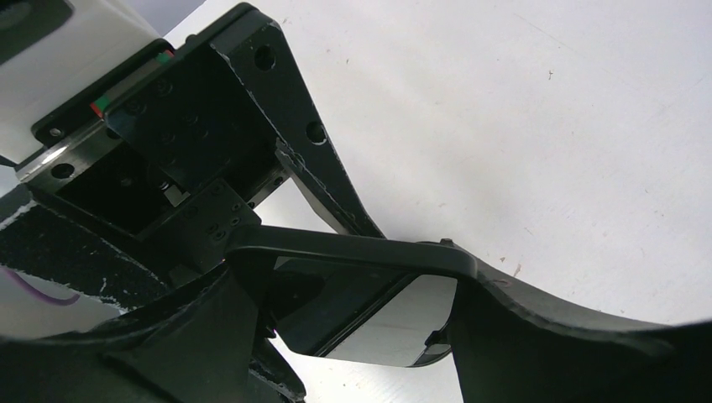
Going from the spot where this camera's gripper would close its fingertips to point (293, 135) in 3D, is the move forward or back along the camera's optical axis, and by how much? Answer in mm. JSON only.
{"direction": "back", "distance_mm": 21}

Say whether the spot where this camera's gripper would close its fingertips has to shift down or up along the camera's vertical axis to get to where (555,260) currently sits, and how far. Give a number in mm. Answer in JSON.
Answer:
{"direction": "down", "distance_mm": 32}

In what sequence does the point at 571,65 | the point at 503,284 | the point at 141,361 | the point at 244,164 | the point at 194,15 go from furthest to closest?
the point at 194,15 → the point at 571,65 → the point at 244,164 → the point at 503,284 → the point at 141,361

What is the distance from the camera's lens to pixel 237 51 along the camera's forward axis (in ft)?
0.347

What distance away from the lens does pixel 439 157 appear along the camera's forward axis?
0.382 m

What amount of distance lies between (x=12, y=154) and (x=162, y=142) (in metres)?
0.041

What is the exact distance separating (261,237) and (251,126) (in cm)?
5.6

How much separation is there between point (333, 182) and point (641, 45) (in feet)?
1.290

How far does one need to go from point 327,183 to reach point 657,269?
312mm

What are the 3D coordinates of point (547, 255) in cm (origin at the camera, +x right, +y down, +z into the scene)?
(17.2, 4.6, 32.5)

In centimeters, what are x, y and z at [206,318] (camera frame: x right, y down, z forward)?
(-3.6, 2.8, 8.7)

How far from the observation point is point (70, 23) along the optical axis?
9.6 centimetres

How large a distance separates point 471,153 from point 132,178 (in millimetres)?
318

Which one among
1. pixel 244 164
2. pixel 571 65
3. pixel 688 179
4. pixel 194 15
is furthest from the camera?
pixel 194 15

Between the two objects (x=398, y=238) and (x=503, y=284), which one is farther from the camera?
(x=398, y=238)

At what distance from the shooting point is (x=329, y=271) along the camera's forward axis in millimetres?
104

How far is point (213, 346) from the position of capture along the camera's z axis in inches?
3.63

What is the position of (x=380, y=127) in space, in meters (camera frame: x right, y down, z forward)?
(0.028, -0.088, 0.414)

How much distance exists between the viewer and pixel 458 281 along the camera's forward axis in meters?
0.107

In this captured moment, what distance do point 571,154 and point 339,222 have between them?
0.295m

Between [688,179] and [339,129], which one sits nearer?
[688,179]

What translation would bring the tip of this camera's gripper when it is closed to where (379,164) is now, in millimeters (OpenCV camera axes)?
(26, -62, 251)

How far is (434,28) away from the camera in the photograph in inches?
17.01

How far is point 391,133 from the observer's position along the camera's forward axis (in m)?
0.407

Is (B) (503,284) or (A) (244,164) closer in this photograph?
(B) (503,284)

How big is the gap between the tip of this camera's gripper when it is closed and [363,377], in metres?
0.237

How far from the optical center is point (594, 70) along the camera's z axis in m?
0.362
